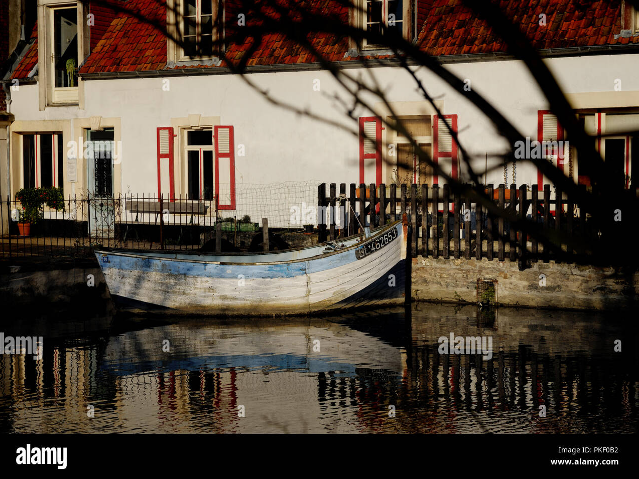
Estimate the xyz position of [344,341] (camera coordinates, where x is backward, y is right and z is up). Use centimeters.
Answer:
(-1261, 35, -145)

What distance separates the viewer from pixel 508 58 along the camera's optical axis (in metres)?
17.4

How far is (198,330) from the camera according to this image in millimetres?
13714

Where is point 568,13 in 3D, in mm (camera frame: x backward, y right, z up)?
(-17387, 4871, 4429)

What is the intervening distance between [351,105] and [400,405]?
1094cm

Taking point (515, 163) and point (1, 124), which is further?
point (1, 124)

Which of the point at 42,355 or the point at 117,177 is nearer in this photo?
the point at 42,355

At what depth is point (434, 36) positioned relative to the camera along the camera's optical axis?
18.3m

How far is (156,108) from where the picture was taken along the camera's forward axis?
21053 mm

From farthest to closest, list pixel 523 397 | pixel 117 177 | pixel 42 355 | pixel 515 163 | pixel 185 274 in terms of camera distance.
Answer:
1. pixel 117 177
2. pixel 515 163
3. pixel 185 274
4. pixel 42 355
5. pixel 523 397

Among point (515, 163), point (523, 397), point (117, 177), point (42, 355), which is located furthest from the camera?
point (117, 177)

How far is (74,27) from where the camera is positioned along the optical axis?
895 inches

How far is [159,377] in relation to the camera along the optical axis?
10.3 m

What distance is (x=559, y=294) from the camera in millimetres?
14971

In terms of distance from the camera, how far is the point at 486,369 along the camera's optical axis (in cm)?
1068

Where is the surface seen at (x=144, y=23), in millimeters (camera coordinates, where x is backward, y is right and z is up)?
(-22020, -4334, 5355)

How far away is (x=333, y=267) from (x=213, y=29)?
839 cm

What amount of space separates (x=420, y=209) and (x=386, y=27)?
443cm

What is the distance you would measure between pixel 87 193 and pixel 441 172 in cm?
899

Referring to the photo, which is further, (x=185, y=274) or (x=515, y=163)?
(x=515, y=163)

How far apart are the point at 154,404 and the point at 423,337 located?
495 centimetres

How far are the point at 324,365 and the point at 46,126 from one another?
1401cm
